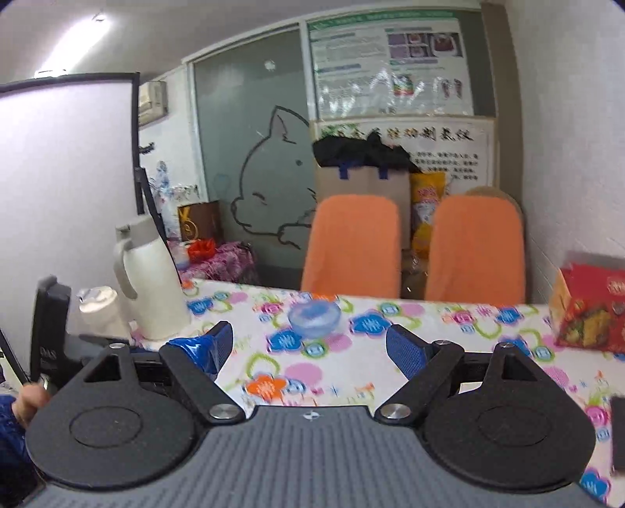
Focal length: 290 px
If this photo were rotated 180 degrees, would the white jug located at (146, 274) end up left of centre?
no

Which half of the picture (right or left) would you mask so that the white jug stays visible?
right

